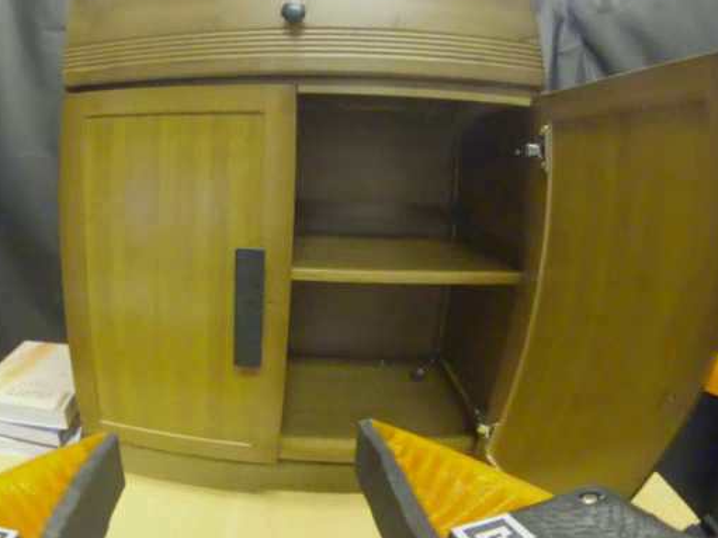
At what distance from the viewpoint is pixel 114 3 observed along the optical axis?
0.39 metres

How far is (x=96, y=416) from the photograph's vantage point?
1.742 ft

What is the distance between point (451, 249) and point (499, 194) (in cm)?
14.2

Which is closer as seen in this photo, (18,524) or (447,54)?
(18,524)

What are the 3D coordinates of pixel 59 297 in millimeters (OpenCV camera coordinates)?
(-721, 98, 922)

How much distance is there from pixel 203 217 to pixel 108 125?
169 millimetres

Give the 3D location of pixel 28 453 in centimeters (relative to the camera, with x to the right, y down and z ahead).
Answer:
(-50.4, 37.3, 53.5)

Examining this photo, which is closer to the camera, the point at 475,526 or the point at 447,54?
the point at 475,526

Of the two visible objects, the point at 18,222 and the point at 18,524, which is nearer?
the point at 18,524

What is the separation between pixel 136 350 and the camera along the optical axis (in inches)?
19.86

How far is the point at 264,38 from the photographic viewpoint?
420mm

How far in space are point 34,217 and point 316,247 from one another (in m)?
0.74

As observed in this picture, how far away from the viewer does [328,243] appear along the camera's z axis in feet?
2.33

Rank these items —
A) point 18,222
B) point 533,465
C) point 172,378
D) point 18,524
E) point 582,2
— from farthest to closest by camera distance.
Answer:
point 582,2
point 18,222
point 172,378
point 533,465
point 18,524

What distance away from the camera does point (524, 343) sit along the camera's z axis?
1.614 ft

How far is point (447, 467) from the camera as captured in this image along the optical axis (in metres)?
0.12

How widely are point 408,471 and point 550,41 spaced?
1.36 metres

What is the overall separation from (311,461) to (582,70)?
1304 mm

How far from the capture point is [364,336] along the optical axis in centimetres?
90.2

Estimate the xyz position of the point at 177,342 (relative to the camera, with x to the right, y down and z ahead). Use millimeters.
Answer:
(-213, 105, 504)

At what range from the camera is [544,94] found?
450mm

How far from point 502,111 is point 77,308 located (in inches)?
24.88

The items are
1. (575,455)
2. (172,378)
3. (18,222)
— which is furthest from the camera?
(18,222)
